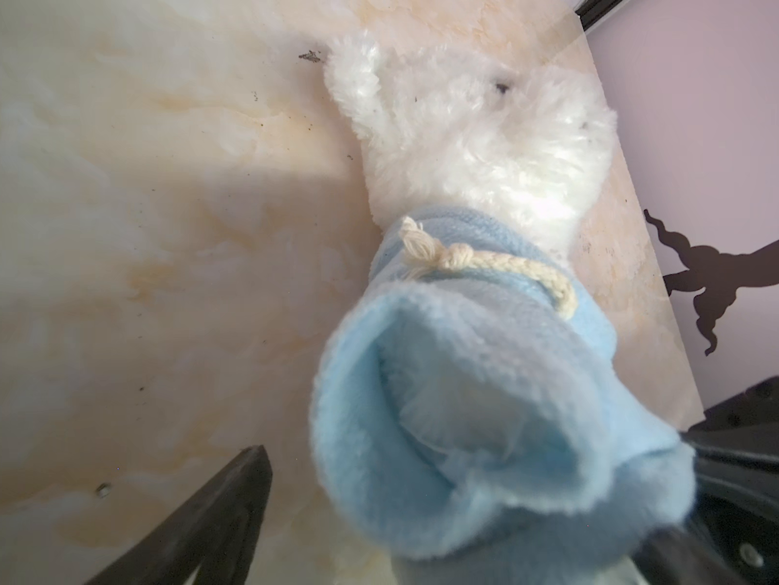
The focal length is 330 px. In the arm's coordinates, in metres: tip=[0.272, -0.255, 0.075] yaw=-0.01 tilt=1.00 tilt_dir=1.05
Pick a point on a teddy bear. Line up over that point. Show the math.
Teddy bear: at (471, 132)
Spot straight below the gripper: (317, 448)
Gap right in the image ~ 0.025 m
Gap up in the image ~ 0.119 m
Image right, in the arm's axes = (cos(yaw), sin(yaw)) = (cos(-0.01), sin(-0.01)) = (1.000, -0.010)
Image up, in the arm's axes = (-sin(yaw), cos(yaw)) = (0.010, 1.000)
Move = gap right * image right + gap up * image up = 0.025 * (1.000, -0.010) + 0.119 * (0.010, 1.000) = (0.026, 0.119) m
Target = tip + move = (0.272, -0.255) + (0.026, 0.119) = (0.298, -0.136) m
Distance to move = sqrt(0.026**2 + 0.119**2) = 0.122 m
Lined up already (within 0.02 m)? 0.122 >= 0.02, so no
